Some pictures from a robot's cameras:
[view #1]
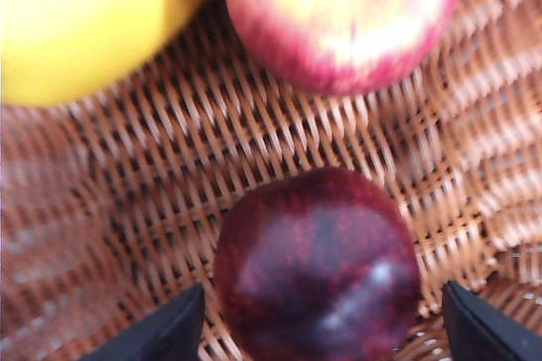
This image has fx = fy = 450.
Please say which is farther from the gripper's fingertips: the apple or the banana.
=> The banana
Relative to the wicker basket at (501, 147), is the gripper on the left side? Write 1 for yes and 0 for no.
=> 1
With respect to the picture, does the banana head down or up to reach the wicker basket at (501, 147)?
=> Down
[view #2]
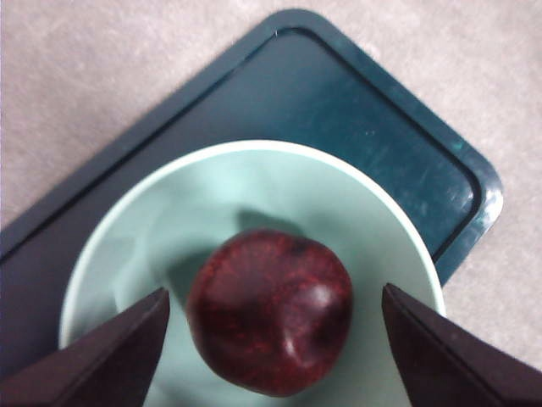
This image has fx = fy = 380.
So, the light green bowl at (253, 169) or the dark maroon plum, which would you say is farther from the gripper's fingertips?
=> The light green bowl
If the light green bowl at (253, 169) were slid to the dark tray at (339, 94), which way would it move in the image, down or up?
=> Up
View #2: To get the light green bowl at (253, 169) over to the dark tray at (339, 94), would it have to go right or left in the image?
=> Right
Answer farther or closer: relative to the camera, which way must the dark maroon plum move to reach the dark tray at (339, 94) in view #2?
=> Farther
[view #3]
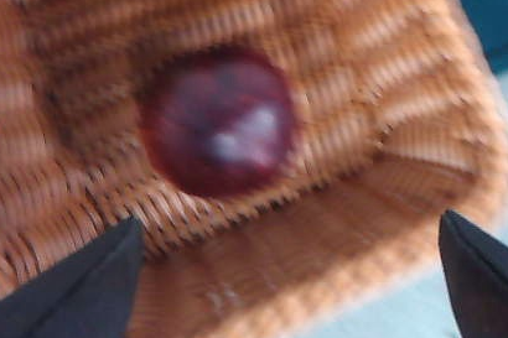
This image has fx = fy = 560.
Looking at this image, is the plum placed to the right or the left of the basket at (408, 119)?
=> Left
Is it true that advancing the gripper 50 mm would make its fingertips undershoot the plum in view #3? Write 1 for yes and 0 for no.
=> 1
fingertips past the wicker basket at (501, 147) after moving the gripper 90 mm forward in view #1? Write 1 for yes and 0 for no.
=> 1
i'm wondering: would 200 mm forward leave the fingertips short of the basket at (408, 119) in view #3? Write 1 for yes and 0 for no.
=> 0
